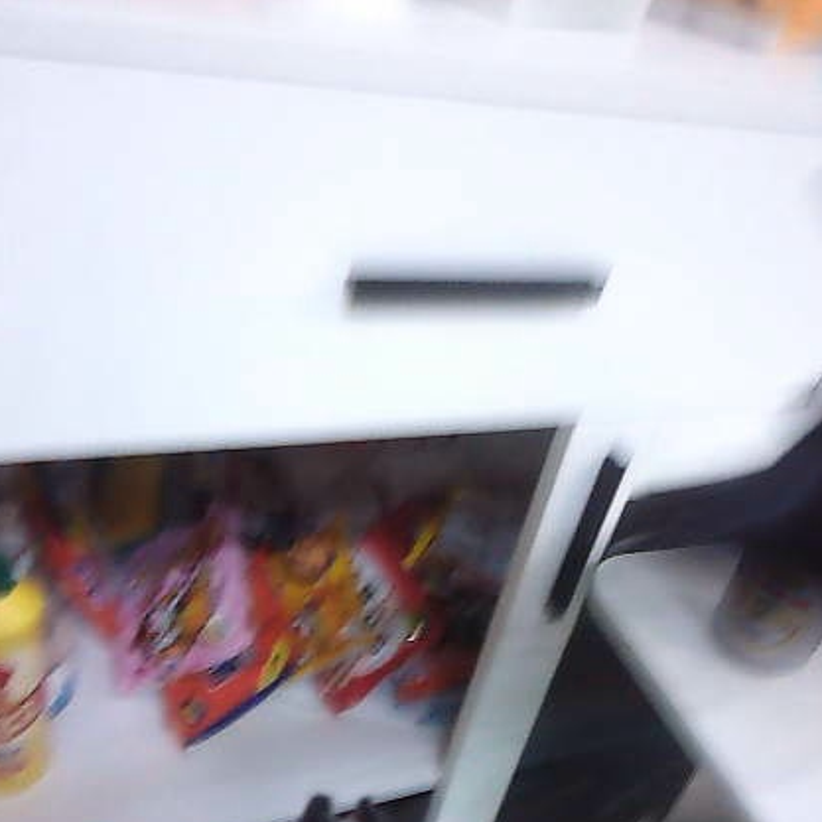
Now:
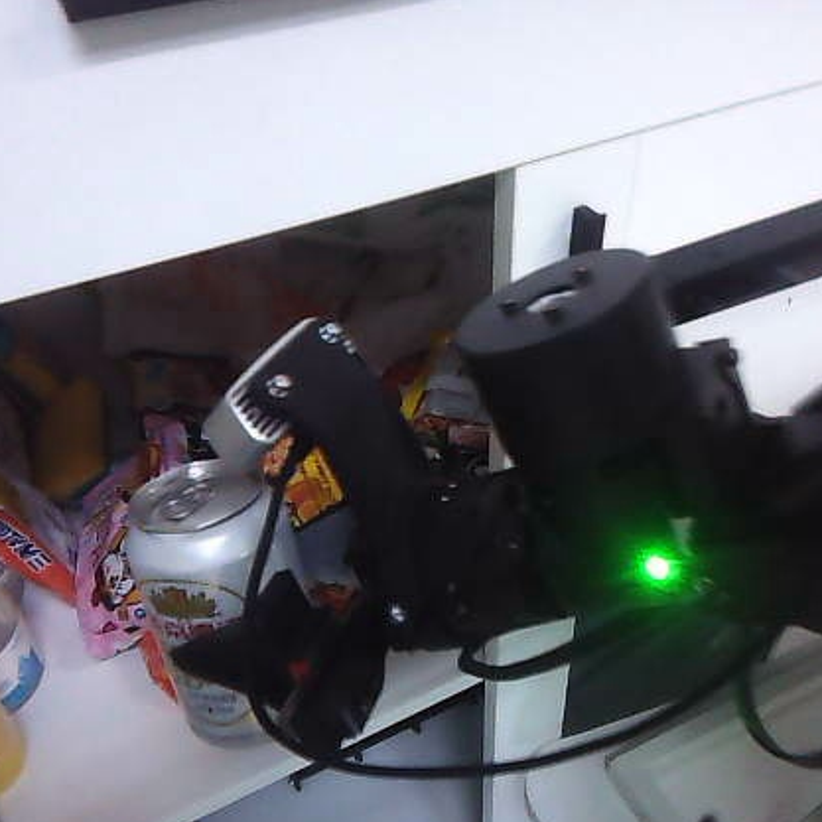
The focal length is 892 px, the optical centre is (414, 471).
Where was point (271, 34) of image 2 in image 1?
[449, 327]
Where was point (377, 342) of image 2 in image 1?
[401, 477]
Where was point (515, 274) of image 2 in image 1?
[551, 499]
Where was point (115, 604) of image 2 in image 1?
[151, 654]
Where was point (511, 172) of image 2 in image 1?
[568, 427]
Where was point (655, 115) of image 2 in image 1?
[672, 411]
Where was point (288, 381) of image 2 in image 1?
moved
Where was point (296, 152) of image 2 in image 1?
[439, 394]
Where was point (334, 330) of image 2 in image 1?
moved
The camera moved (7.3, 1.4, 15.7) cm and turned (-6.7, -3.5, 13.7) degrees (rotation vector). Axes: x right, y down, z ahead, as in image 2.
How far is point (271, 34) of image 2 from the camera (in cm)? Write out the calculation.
In image 1: (449, 327)
Lens distortion: small
With the camera's turn undone = (449, 327) rotated by (6.7, 3.5, -13.7) degrees = (456, 207)
Disparity in x = 456 - 271 = 185 px
Pixels from centre = 456 - 414 = 42 px
Depth = (focal length * move right - pixels from centre * move ahead) / disparity = (892 * 7.3 - 42 * 15.7) / 185 = (6511.6 - 659.4) / 185 = 5852.2 / 185 = 31.6 cm
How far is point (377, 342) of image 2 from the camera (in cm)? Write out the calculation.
In image 1: (401, 477)
Lens distortion: small
With the camera's turn undone = (401, 477) rotated by (6.7, 3.5, -13.7) degrees = (444, 370)
Disparity in x = 444 - 377 = 67 px
Pixels from centre = 444 - 414 = 30 px
Depth = (focal length * move right - pixels from centre * move ahead) / disparity = (892 * 7.3 - 30 * 15.7) / 67 = (6511.6 - 471) / 67 = 6040.6 / 67 = 90.2 cm
